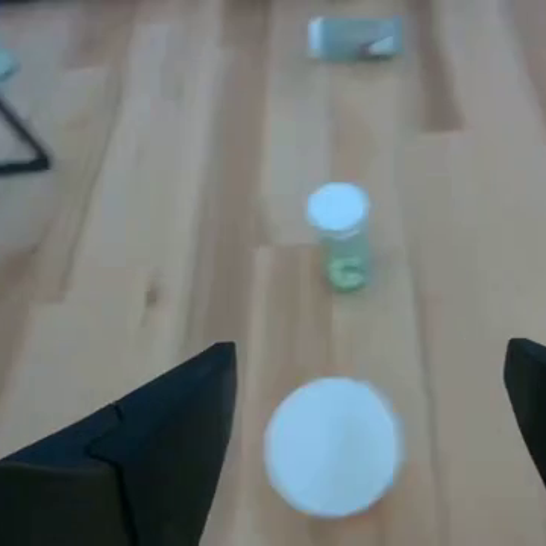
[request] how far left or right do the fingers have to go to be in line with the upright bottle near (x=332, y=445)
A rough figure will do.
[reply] 8 mm left
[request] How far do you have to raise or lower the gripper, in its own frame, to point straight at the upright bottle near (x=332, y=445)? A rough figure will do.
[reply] 54 mm down
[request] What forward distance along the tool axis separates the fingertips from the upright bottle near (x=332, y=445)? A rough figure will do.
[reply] 40 mm
